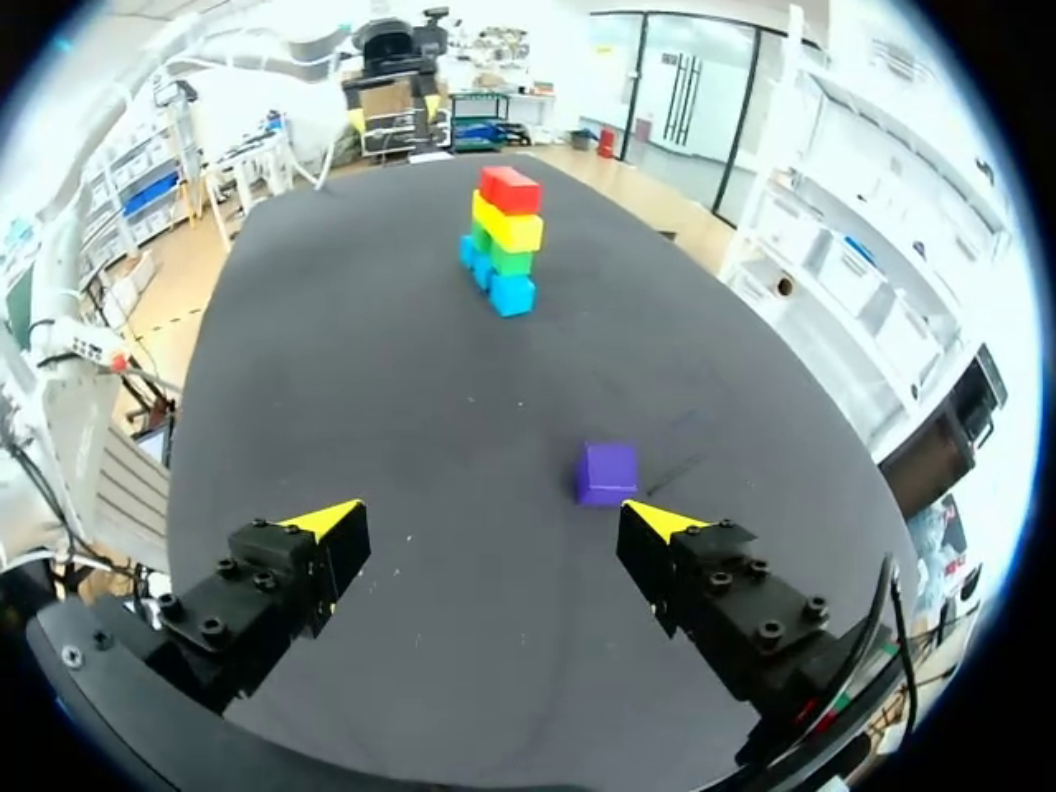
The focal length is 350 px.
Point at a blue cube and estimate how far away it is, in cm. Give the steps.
Pixel: (512, 289)
Edges: (490, 295), (533, 297)
Span in pixels = √((533 − 490)² + (297 − 295)²) = 43 px
Actual span ≈ 4.0 cm
Distance from the camera = focal length × actual span ÷ span in pixels = 350 × 4.0 ÷ 43 = 32.6 cm
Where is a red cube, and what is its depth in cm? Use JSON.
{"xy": [507, 188], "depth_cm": 25.5}
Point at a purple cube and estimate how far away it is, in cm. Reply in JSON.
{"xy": [606, 477], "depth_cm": 18.9}
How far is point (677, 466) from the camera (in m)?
0.23
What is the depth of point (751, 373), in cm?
29.7
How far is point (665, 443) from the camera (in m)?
0.24
